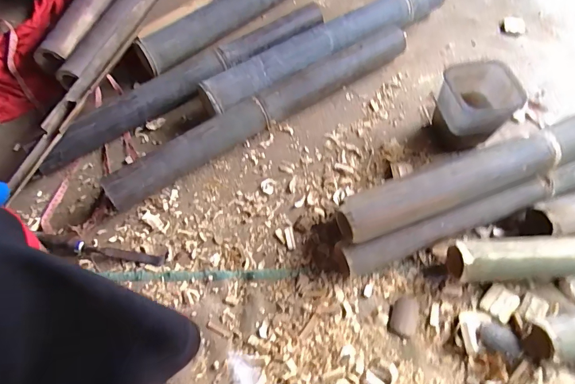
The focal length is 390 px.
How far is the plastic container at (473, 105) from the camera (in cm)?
71.3
